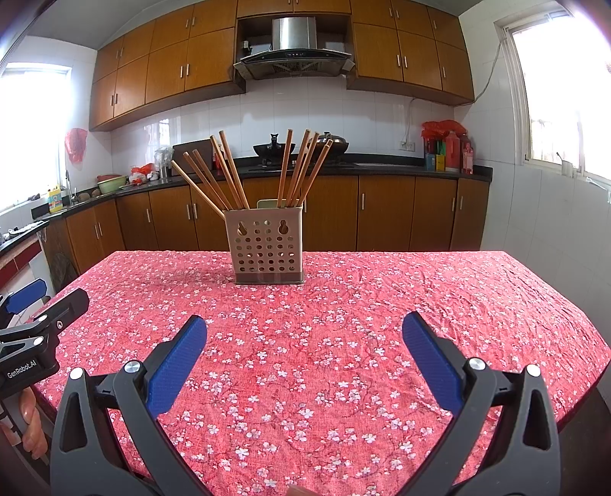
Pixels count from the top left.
Operator: will need to grip the beige perforated utensil holder, how wide is it
Reply in plain English.
Robot: The real-world width of the beige perforated utensil holder is close to 0.125 m.
Operator: Report the depth value at the beige perforated utensil holder. Reply in plain English.
Robot: The camera sees the beige perforated utensil holder at a depth of 0.384 m.
